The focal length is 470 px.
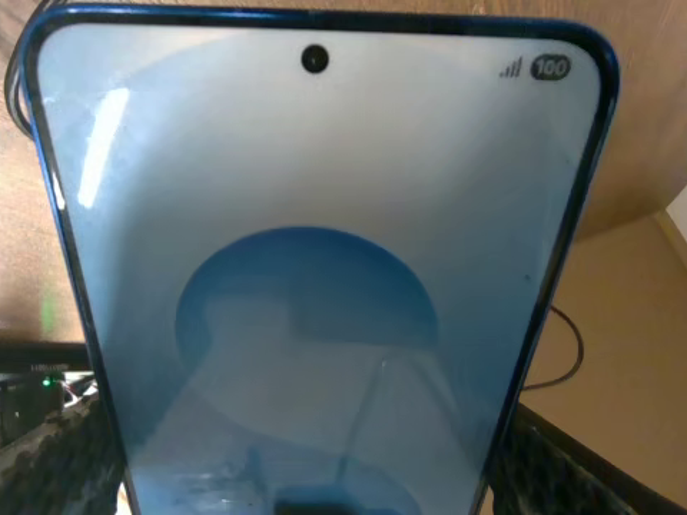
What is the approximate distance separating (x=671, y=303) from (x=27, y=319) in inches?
34.70

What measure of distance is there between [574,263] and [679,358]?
0.673 ft

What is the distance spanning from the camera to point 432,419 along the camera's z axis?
0.086 m

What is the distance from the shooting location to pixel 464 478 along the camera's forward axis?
0.307ft

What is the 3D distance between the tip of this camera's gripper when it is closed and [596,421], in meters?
0.809

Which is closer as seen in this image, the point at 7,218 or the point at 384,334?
the point at 384,334

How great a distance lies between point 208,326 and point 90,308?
0.020 meters

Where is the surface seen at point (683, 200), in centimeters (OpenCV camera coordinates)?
(51.0, -8.5, 72.6)

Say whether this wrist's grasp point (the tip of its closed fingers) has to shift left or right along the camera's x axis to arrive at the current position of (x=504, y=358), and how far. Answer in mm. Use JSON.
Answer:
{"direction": "right", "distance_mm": 34}

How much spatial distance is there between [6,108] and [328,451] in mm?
203

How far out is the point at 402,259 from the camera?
0.072 metres

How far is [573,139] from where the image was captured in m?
0.064

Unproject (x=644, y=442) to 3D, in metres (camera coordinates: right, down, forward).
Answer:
(0.455, 0.281, 0.727)

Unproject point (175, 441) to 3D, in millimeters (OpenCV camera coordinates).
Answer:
(-33, 36, 89)

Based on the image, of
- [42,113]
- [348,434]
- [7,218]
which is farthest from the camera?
[7,218]

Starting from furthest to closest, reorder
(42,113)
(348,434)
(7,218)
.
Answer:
(7,218)
(348,434)
(42,113)

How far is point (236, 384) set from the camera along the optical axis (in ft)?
0.272

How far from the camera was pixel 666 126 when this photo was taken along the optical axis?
46.0 centimetres

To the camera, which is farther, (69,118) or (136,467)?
(136,467)

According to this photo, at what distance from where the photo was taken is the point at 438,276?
73mm

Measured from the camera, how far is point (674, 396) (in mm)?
729

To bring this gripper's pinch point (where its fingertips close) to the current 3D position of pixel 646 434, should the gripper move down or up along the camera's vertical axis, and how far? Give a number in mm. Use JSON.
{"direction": "down", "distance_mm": 235}

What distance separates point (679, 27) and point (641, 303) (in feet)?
1.911

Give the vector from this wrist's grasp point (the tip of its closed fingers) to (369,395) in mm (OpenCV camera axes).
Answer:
(12, -9, -11)

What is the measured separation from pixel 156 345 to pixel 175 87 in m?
0.043

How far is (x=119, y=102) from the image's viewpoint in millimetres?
61

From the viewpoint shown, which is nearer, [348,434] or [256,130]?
[256,130]
